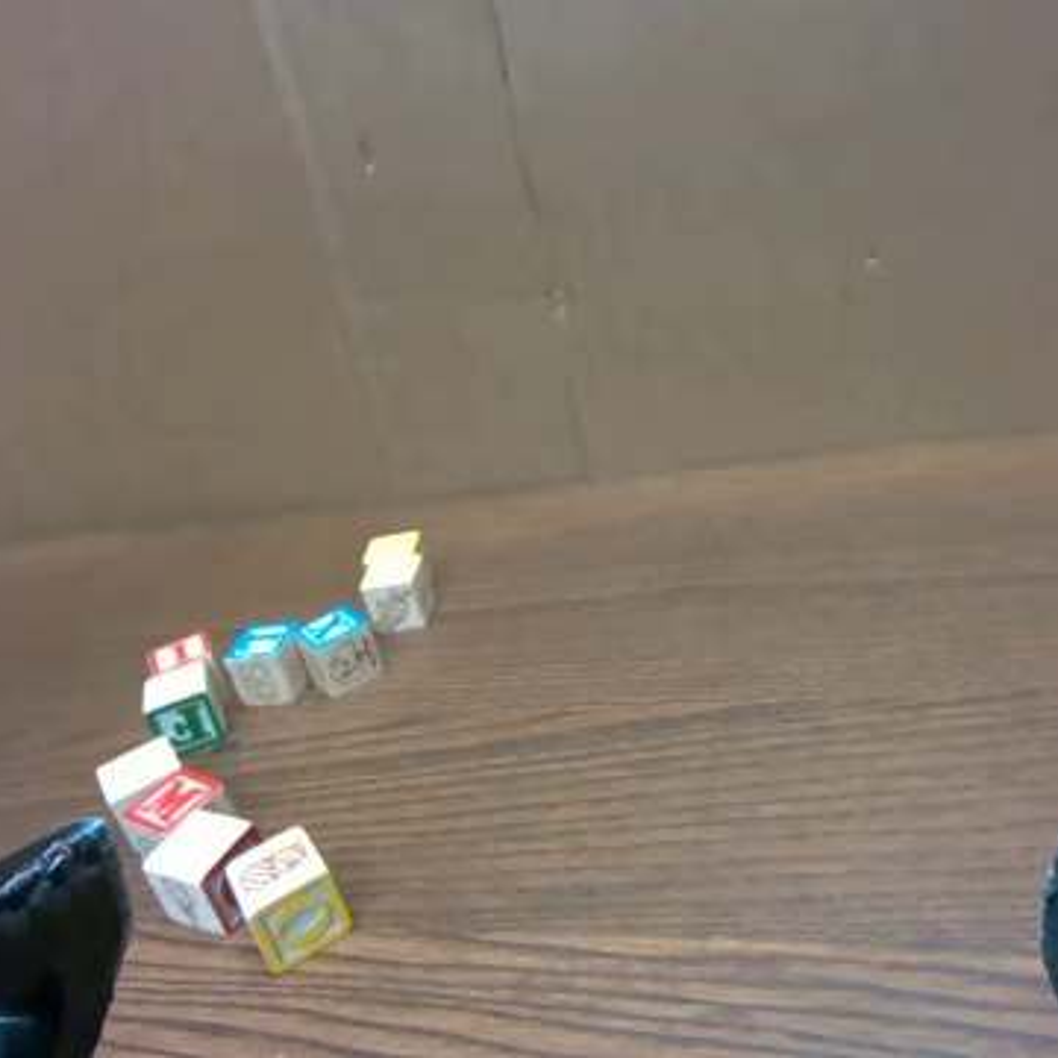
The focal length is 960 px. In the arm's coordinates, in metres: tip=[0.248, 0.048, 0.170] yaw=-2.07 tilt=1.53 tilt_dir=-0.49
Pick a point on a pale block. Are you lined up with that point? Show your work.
Pale block: pixel (336, 636)
Spot straight below the gripper: below the picture
Error right in the picture ≈ -0.158 m
Error up in the picture ≈ 0.323 m
Picture right, in the arm's axes = (cos(yaw), sin(yaw)) = (cos(-2.07), sin(-2.07)) = (-0.479, -0.878)
Picture up, in the arm's axes = (-sin(yaw), cos(yaw)) = (0.878, -0.479)
Move = error right * picture right + error up * picture up = -0.158 * (-0.479, -0.878) + 0.323 * (0.878, -0.479) = (0.359, -0.016) m
New position = tip + move = (0.248, 0.048) + (0.359, -0.016) = (0.607, 0.032) m
Distance to move = sqrt(0.359^2 + (-0.016)^2) = 0.359 m
Lined up (within 0.02 m)? 0.359 >= 0.02, so no
